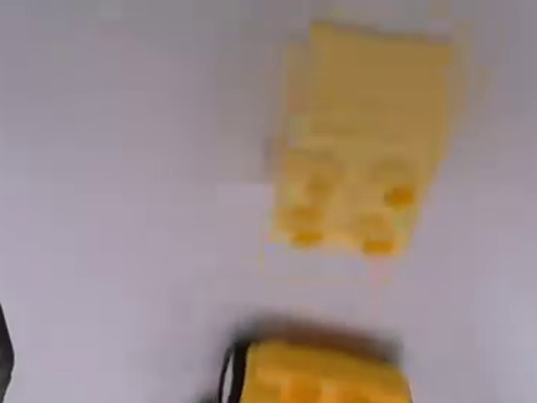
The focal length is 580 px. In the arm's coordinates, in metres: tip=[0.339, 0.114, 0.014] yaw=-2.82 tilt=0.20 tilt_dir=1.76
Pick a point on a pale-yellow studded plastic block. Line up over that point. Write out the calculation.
Pale-yellow studded plastic block: pixel (364, 136)
Where the gripper would land: (296, 185)
Error right in the picture ≈ 0.014 m
Error up in the picture ≈ 0.010 m
Picture right, in the arm's axes = (cos(yaw), sin(yaw)) = (cos(-2.82), sin(-2.82)) = (-0.949, -0.316)
Picture up, in the arm's axes = (-sin(yaw), cos(yaw)) = (0.316, -0.949)
Move = error right · picture right + error up · picture up = 0.014 · (-0.949, -0.316) + 0.010 · (0.316, -0.949) = (-0.010, -0.014) m
Goal = tip + move = (0.339, 0.114) + (-0.010, -0.014) = (0.329, 0.100) m
Distance to move = √((-0.010)² + (-0.014)²) = 0.017 m
Lined up already (within 0.02 m)? 0.017 < 0.02, so yes
